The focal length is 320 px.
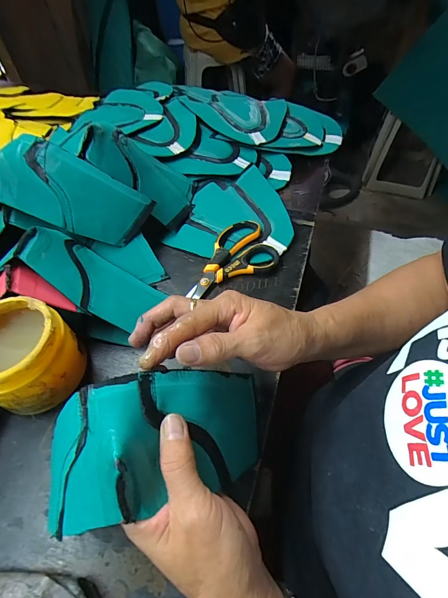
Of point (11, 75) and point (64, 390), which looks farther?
point (11, 75)

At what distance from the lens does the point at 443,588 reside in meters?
0.15

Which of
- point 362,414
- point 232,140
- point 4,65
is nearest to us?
point 362,414

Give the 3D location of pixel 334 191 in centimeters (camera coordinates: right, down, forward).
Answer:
(56.0, -54.5, 161.8)

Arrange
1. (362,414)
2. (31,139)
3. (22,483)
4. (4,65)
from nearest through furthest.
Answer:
(362,414), (22,483), (31,139), (4,65)

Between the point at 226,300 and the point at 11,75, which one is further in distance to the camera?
the point at 11,75

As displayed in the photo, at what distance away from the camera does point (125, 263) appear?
0.42 m

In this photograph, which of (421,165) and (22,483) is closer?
(22,483)

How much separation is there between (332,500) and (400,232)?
1580 millimetres

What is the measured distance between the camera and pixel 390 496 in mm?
197

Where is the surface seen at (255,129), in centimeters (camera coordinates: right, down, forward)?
(5.6, -30.4, 57.4)

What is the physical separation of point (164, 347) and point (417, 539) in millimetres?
182

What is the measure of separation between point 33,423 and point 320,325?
298mm

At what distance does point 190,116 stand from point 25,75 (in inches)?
49.63

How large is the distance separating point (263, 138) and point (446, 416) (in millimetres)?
522

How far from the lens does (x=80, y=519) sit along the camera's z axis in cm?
20.3

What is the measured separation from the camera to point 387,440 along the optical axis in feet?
0.70

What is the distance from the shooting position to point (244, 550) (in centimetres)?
18.6

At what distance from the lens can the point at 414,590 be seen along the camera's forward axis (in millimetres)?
158

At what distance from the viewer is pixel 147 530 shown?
7.28 inches

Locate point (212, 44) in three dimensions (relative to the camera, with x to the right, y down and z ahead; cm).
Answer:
(-4.8, -109.9, 137.9)

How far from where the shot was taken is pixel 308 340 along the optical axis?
10.12 inches

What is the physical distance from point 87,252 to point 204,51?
1484 mm
